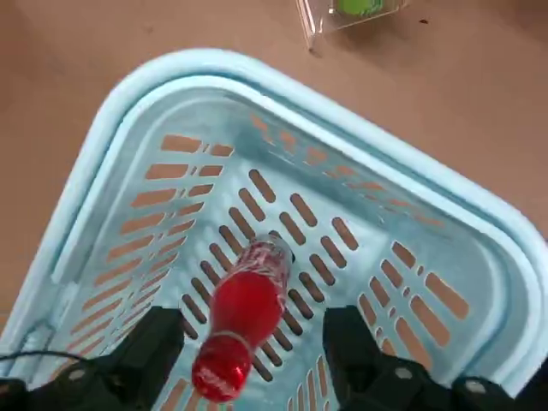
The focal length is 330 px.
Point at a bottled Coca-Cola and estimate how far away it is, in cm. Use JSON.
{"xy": [244, 312], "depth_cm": 20.1}
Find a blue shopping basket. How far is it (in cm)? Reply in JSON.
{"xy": [104, 128], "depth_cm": 15.1}
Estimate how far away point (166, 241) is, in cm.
28.0
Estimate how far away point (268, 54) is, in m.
0.311
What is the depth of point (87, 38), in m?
0.325
